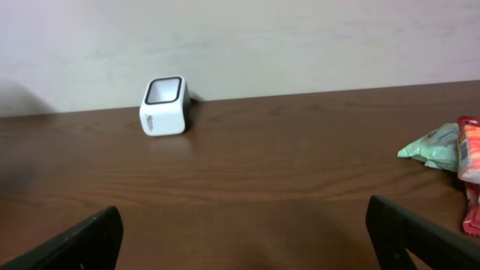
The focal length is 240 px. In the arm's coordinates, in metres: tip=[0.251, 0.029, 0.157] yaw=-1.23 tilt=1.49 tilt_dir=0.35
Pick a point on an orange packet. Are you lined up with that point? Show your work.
Orange packet: at (470, 172)
Where the gripper would land if lowered straight down: below the picture
Error right in the picture ≈ 0.241 m
Error up in the picture ≈ 0.145 m
Picture right, in the arm's axes = (cos(yaw), sin(yaw)) = (cos(-1.23), sin(-1.23)) = (0.334, -0.942)
Picture up, in the arm's axes = (-sin(yaw), cos(yaw)) = (0.942, 0.334)
Move = error right × picture right + error up × picture up = 0.241 × (0.334, -0.942) + 0.145 × (0.942, 0.334) = (0.217, -0.179) m
Goal = tip + move = (0.251, 0.029) + (0.217, -0.179) = (0.468, -0.150) m
Distance to move = √(0.217² + (-0.179)²) = 0.281 m
Lined up (within 0.02 m)? 0.281 ≥ 0.02, so no
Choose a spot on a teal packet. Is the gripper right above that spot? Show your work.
Teal packet: at (431, 147)
Where the gripper would land if lowered straight down: below the picture
Error right in the picture ≈ 0.254 m
Error up in the picture ≈ 0.219 m
Picture right, in the arm's axes = (cos(yaw), sin(yaw)) = (cos(-1.23), sin(-1.23)) = (0.334, -0.942)
Picture up, in the arm's axes = (-sin(yaw), cos(yaw)) = (0.942, 0.334)
Move = error right × picture right + error up × picture up = 0.254 × (0.334, -0.942) + 0.219 × (0.942, 0.334) = (0.291, -0.166) m
Goal = tip + move = (0.251, 0.029) + (0.291, -0.166) = (0.542, -0.137) m
Distance to move = √(0.291² + (-0.166)²) = 0.335 m
Lined up (within 0.02 m)? 0.335 ≥ 0.02, so no
